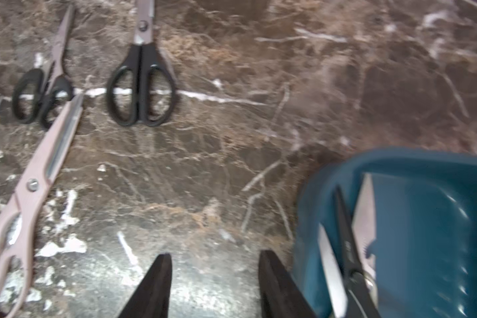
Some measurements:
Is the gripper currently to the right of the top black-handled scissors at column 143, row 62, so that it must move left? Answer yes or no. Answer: yes
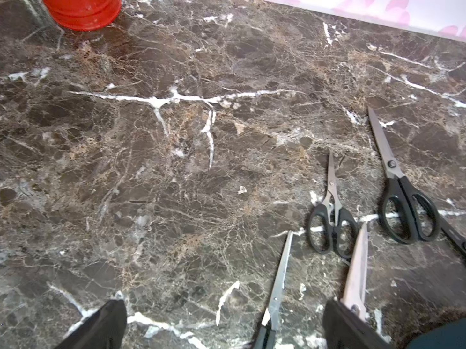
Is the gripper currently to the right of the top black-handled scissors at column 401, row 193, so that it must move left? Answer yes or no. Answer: no
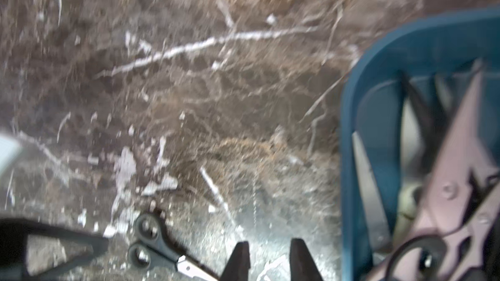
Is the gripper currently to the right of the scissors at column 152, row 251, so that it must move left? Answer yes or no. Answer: yes
